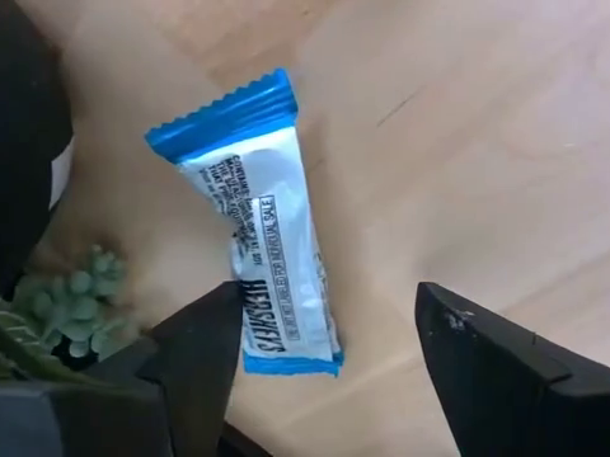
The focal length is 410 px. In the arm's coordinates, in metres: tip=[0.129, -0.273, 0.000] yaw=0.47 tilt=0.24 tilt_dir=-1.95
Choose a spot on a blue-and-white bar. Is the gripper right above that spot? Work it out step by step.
Blue-and-white bar: at (266, 229)
Going straight down, the gripper lands at: (334, 300)
Error right in the image ~ -0.016 m
Error up in the image ~ 0.023 m
Image right, in the arm's axes = (cos(yaw), sin(yaw)) = (cos(0.47), sin(0.47)) = (0.892, 0.453)
Image up, in the arm's axes = (-sin(yaw), cos(yaw)) = (-0.453, 0.892)
Move = error right * image right + error up * image up = -0.016 * (0.892, 0.453) + 0.023 * (-0.453, 0.892) = (-0.025, 0.013) m
Goal = tip + move = (0.129, -0.273) + (-0.025, 0.013) = (0.104, -0.260) m
Distance to move = sqrt((-0.025)**2 + 0.013**2) = 0.028 m
Lined up (within 0.02 m)? 0.028 >= 0.02, so no
